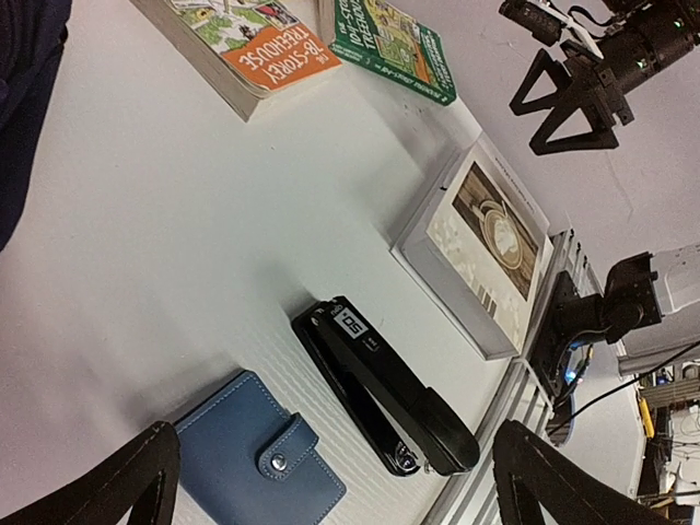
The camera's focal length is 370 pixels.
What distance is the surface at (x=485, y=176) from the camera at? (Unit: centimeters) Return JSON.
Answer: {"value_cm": 38.3}
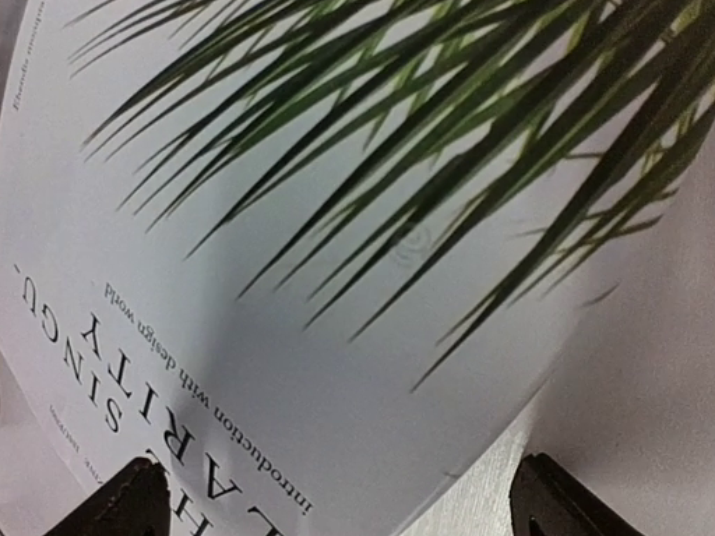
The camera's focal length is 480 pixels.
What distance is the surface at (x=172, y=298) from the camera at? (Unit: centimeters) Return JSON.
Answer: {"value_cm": 9.0}
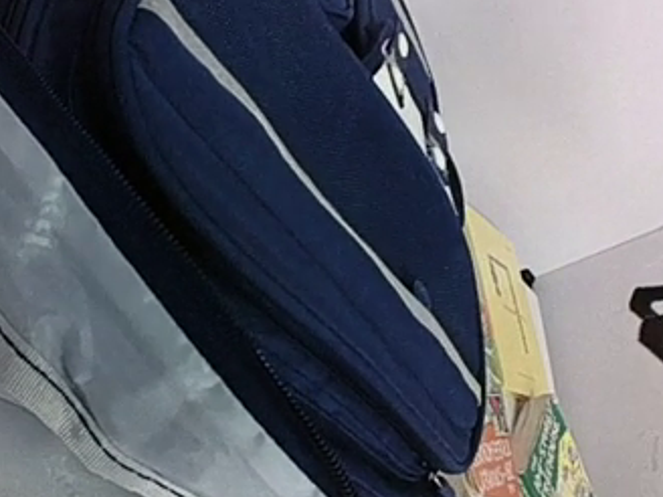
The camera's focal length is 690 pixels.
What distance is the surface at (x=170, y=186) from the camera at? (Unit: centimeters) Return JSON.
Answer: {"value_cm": 16.3}
